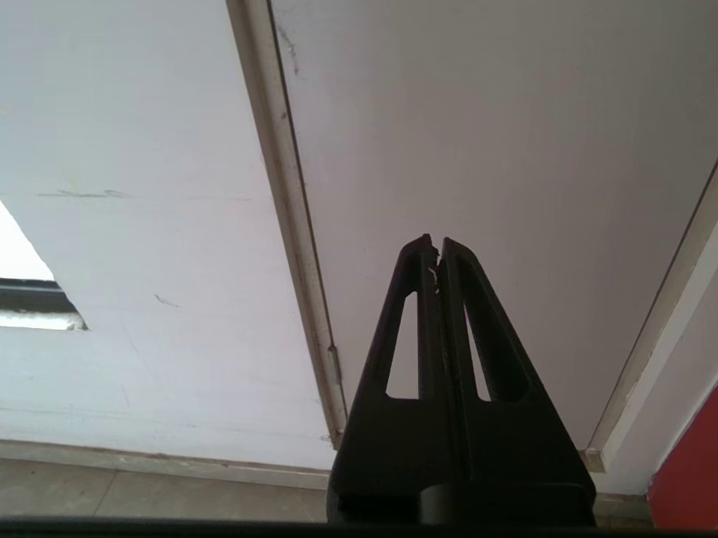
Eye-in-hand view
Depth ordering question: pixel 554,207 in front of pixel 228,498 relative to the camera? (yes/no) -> Yes.
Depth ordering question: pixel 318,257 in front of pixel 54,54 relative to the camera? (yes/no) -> No.
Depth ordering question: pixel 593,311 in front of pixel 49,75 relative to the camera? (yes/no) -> No.
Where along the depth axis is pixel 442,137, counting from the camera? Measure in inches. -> 22.7
